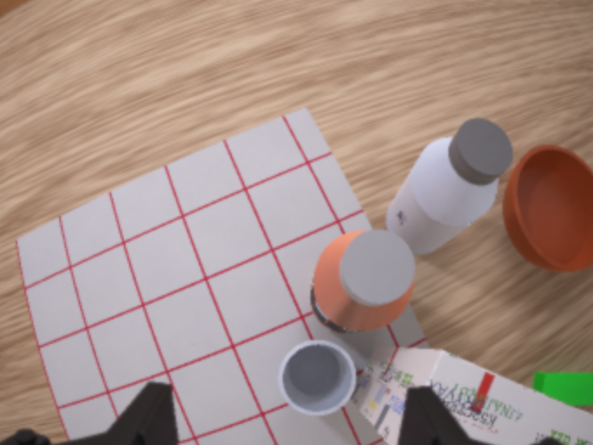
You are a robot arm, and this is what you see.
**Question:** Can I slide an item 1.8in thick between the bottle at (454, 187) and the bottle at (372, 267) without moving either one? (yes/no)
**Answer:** No

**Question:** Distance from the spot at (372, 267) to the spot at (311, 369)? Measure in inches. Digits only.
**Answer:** 4.8

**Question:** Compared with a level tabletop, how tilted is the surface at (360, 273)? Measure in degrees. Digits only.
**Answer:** 0

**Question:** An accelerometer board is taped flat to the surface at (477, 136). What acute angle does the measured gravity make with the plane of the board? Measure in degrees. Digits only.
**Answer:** 90

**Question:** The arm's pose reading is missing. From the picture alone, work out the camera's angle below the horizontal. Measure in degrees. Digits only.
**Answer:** 73

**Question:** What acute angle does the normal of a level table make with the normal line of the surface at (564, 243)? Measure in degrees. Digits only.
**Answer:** 0

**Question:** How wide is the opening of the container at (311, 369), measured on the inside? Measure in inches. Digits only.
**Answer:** 1.5

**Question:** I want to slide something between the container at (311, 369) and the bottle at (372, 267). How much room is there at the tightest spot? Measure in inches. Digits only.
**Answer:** 0.3

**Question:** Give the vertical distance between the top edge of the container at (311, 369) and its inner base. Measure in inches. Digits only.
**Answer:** 2.0

